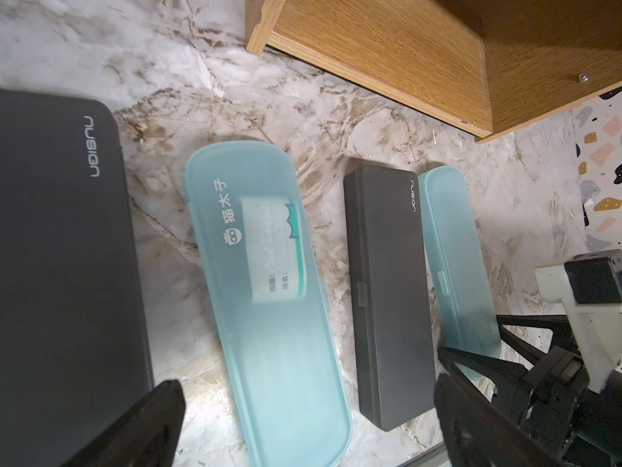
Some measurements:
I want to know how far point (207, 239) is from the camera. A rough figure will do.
6 inches.
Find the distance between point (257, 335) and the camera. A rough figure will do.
6 inches.
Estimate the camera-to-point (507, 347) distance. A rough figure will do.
13 inches.
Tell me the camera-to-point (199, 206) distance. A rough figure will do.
6 inches.
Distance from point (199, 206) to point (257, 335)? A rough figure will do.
3 inches.
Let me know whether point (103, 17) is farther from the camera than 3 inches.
Yep.
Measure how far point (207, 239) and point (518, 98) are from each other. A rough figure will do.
15 inches.
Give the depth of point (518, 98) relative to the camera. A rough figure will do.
12 inches.
